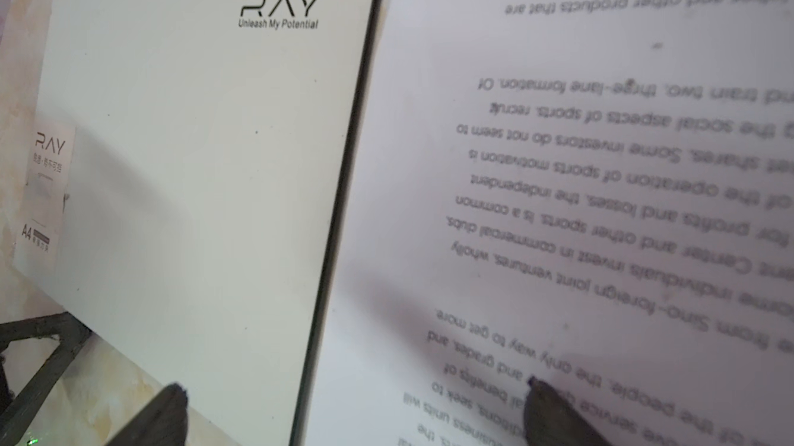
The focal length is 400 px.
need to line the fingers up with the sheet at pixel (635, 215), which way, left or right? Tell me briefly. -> Right, as far as I can tell.
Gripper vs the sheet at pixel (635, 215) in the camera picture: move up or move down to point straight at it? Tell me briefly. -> Up from the camera's view.
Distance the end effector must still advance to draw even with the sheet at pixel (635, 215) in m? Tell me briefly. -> 0.014 metres along the approach axis.
